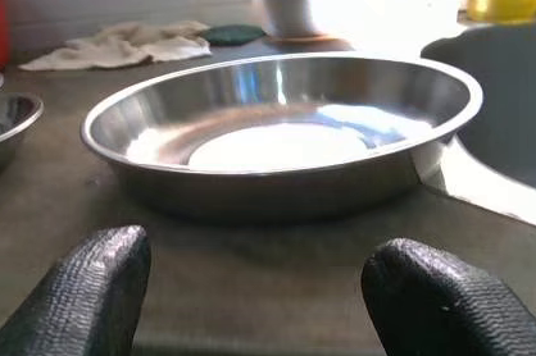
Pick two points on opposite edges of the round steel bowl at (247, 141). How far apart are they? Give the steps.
True size ≈ 14.1 cm
Edge pixels: (102, 156), (468, 119)
Apparent size = √((468 - 102)² + (156 - 119)²) = 368 px
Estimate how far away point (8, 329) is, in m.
0.066
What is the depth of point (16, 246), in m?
0.219
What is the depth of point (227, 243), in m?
0.202
